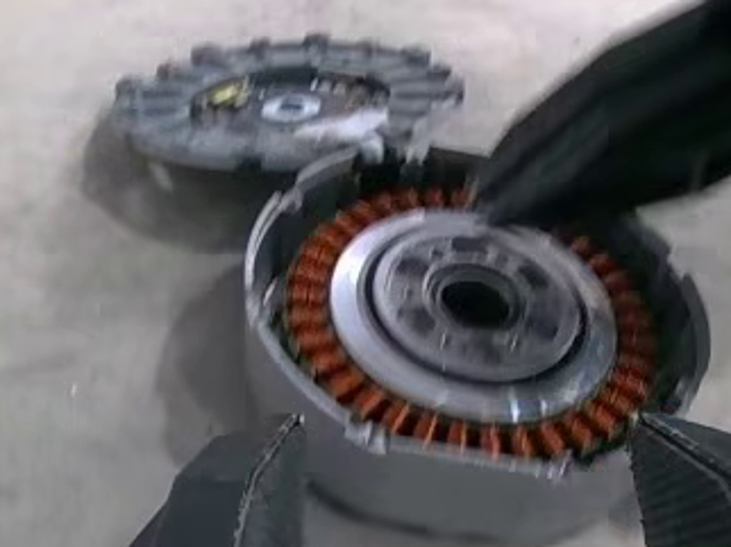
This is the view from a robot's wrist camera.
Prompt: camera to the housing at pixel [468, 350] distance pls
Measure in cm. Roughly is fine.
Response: Seen from the camera, the housing at pixel [468, 350] lies at a depth of 17 cm.

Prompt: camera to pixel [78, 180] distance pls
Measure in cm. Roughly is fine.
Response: Seen from the camera, pixel [78, 180] lies at a depth of 23 cm.

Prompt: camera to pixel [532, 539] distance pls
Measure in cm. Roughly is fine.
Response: Seen from the camera, pixel [532, 539] lies at a depth of 17 cm.

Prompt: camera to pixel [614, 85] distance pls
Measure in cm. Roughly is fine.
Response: Seen from the camera, pixel [614, 85] lies at a depth of 16 cm.

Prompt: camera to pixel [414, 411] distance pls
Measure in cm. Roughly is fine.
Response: Seen from the camera, pixel [414, 411] lies at a depth of 16 cm.

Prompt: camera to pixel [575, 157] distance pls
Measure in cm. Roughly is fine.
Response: Seen from the camera, pixel [575, 157] lies at a depth of 16 cm.

